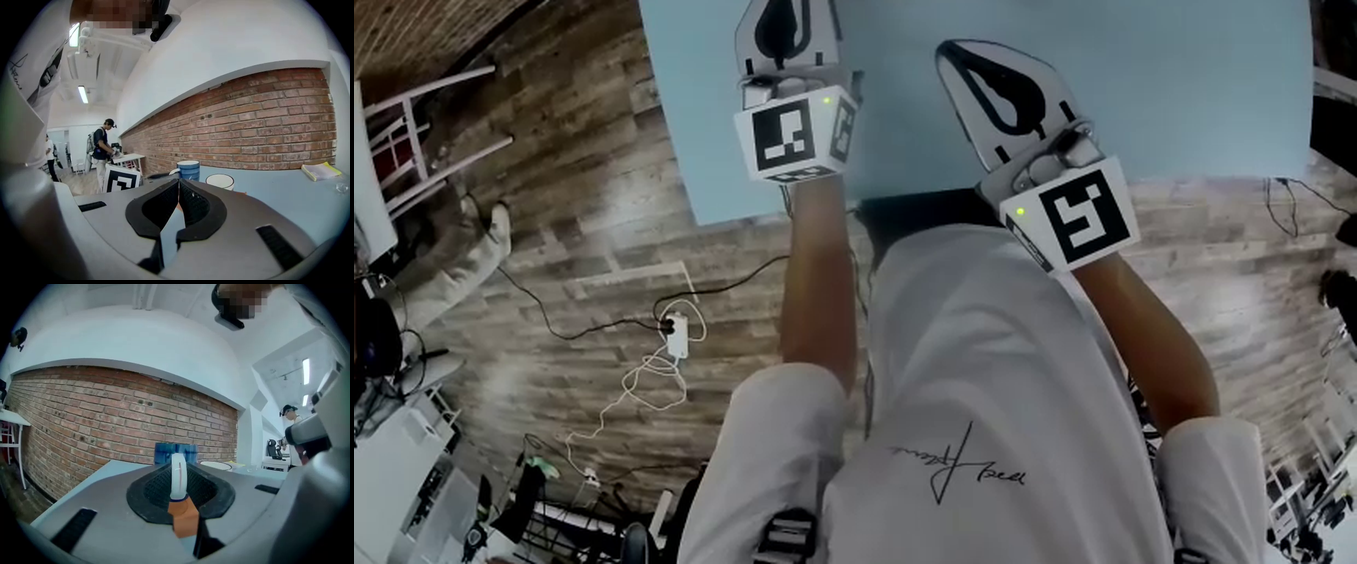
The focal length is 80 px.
nearer the camera? the spot at (x=165, y=152) or the blue-striped cup located at (x=188, y=169) That would be the blue-striped cup located at (x=188, y=169).
Between the spot at (x=108, y=99) and the white cup located at (x=221, y=181), which is further from where the shot was taken? The more distant is the spot at (x=108, y=99).
What depth does the camera see the spot at (x=214, y=137) at (centimeters)? 64.1 cm or so.
whether the spot at (x=224, y=166) is farther from the viewer than the spot at (x=204, y=159)
Write 1 for yes and 0 for no. 0
For this image, determine the depth of the spot at (x=119, y=161). (in centimeters) Estimated at 127.6 cm.
